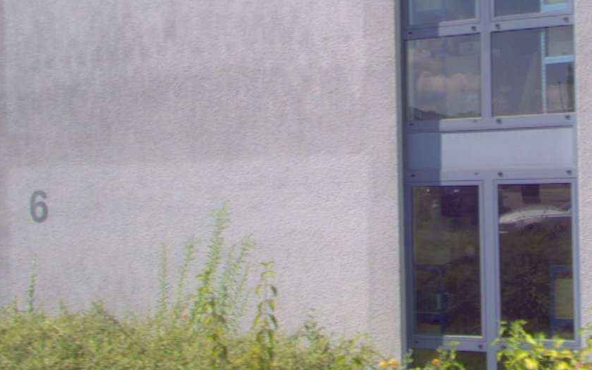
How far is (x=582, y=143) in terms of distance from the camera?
20.7 feet

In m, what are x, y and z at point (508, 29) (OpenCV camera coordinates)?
(2.17, -1.53, 6.82)

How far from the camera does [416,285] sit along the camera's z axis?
7.52 meters

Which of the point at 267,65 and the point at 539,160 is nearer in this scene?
the point at 539,160

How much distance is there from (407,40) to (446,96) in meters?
0.78

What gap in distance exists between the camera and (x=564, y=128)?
21.5 ft

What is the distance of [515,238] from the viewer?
10.6m

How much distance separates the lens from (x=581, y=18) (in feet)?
20.7

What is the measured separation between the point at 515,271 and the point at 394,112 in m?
4.47

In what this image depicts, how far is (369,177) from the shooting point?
7504 millimetres

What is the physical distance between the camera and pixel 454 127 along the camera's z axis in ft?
23.4

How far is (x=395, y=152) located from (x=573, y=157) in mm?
1881

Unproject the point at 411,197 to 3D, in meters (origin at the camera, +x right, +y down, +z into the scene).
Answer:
(1.26, 0.12, 7.41)

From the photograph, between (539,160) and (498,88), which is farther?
(498,88)

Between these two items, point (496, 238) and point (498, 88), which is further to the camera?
point (498, 88)

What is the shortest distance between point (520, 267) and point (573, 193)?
485 cm

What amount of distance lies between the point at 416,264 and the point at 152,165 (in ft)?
11.4

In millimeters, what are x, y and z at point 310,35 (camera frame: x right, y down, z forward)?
(187, -1595, 7849)

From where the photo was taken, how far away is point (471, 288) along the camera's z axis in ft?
27.5

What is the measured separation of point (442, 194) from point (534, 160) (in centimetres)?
211

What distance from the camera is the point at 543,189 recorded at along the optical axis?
6.69m
